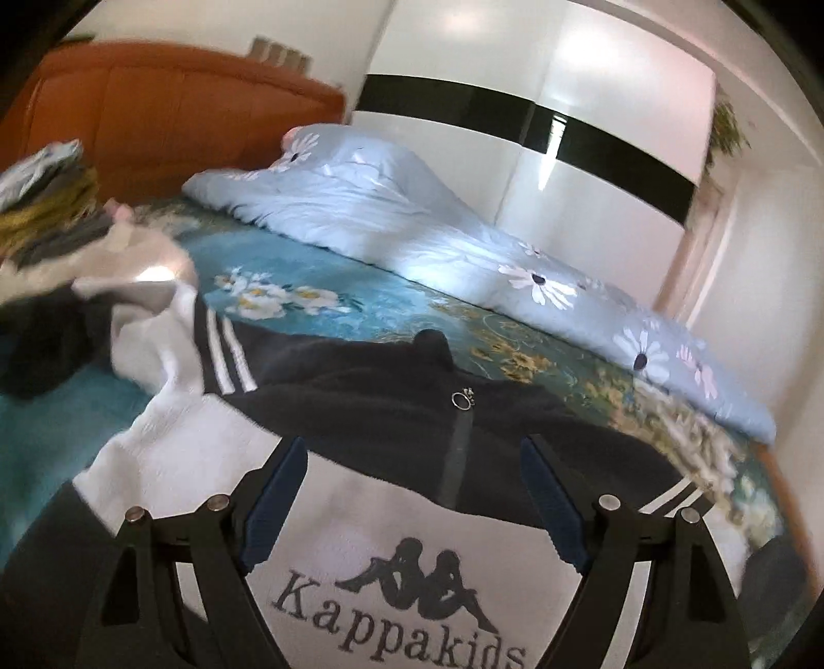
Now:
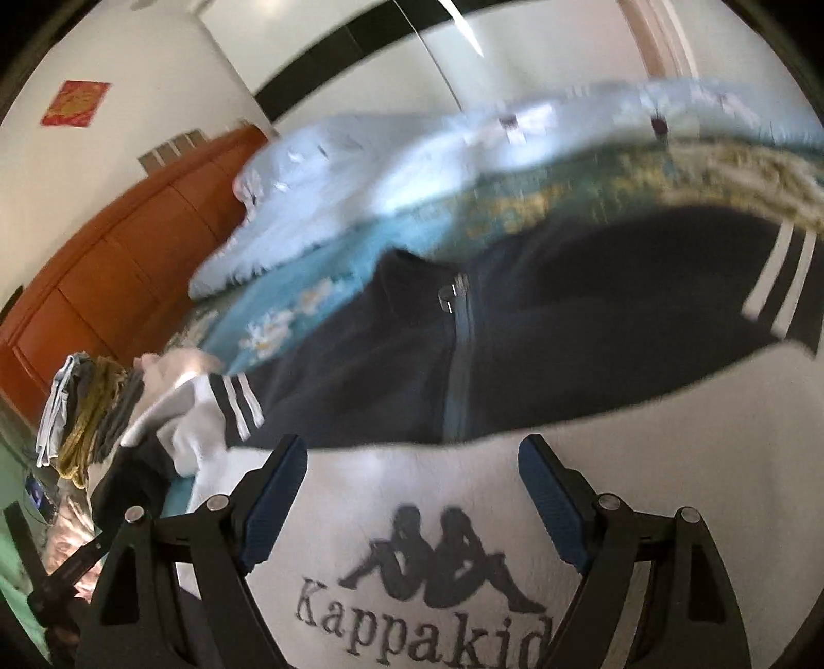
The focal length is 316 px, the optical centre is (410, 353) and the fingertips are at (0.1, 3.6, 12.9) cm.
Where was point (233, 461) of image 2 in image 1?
[208, 408]
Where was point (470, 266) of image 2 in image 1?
[479, 387]
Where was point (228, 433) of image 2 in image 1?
[204, 372]
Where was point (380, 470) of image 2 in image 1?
[384, 501]
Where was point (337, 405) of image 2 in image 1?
[343, 425]
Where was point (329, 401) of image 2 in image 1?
[336, 418]
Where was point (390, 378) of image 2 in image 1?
[400, 431]
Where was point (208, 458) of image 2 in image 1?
[181, 389]
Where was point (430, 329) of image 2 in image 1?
[439, 413]
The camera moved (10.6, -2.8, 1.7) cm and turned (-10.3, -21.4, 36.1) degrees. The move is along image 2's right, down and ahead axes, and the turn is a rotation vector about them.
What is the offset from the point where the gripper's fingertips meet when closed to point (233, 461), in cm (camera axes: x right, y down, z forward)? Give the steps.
Same point in image 1: (208, 408)
Lens distortion: too large to triangulate
Depth by eye ≈ 20.0 cm
Right of the camera ≈ -13.4 cm
Down from the camera ≈ 8.2 cm
From the fingertips = (right, down, depth) − fingertips = (-13.4, 8.2, 20.0) − (0.1, 3.6, 12.9) = (-13.5, 4.6, 7.1) cm
Would closing now pinch that exact spot? no
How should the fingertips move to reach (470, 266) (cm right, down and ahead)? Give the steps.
Same point in image 1: (479, 387)
Lens distortion: small
Without the rotation = (479, 387) rotated by (10.3, 21.4, -36.1) degrees = (603, 237)
Shift in x = 603 − 470 = 133 px
Pixels from centre = 603 − 410 = 193 px
Depth = (focal length × move right − pixels from centre × move ahead) ÷ shift = (316 × 10.6 − 193 × 1.7) ÷ 133 = (3349.6 − 328.1) ÷ 133 = 3021.5 ÷ 133 = 22.7 cm
Right of the camera ≈ 4.5 cm
Down from the camera ≈ -6.5 cm
From the fingertips = (right, down, depth) − fingertips = (4.5, -6.5, 22.7) − (0.1, 3.6, 12.9) = (4.4, -10.1, 9.8) cm
Would closing now pinch that exact spot? no
